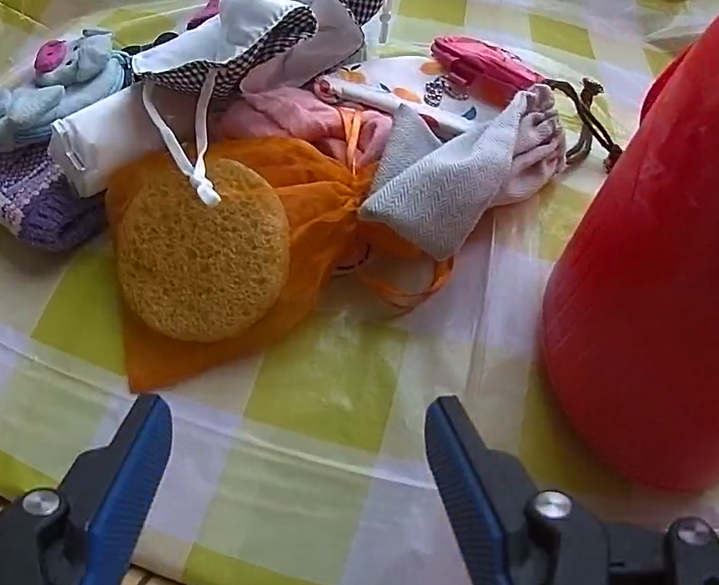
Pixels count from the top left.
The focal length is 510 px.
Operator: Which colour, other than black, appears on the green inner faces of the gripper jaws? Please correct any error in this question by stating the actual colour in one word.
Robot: Blue
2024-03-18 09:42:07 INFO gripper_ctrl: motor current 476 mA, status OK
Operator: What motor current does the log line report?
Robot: 476 mA
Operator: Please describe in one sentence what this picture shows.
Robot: A two-jawed gripper faces a checked table covering that holds a pile of fabric items and pouches, a round sponge on a sheer orange bag, and a large red object at the right.
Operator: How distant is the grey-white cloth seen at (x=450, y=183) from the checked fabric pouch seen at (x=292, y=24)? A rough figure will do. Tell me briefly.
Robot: Somewhere around 10 centimeters.
